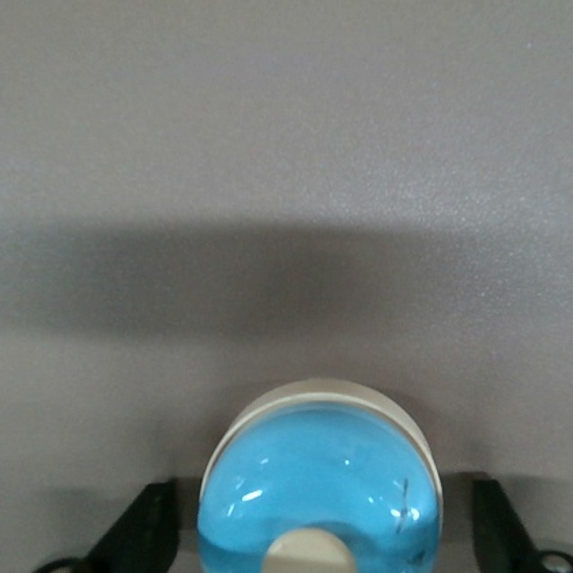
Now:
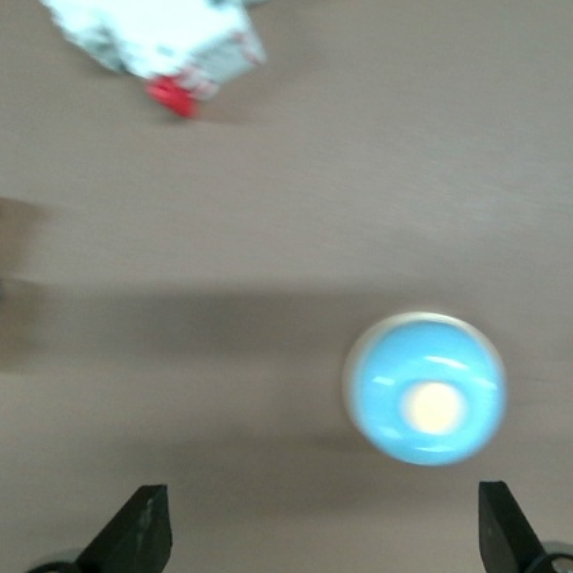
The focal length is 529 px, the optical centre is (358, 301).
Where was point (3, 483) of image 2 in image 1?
out of view
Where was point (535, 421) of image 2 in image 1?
out of view
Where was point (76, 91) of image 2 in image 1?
out of view
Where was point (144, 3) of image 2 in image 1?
out of view
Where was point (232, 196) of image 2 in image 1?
out of view
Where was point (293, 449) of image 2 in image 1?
out of view
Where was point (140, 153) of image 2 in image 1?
out of view
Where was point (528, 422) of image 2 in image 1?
out of view
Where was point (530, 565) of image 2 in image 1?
on the gripper
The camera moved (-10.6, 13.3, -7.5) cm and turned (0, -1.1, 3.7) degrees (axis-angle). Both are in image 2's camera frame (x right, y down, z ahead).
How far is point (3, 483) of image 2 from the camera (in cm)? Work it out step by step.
In image 1: out of view, so can't triangulate
Depth ≈ 23.6 cm
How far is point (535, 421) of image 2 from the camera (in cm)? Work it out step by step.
In image 1: out of view, so can't triangulate
Depth ≈ 23.3 cm
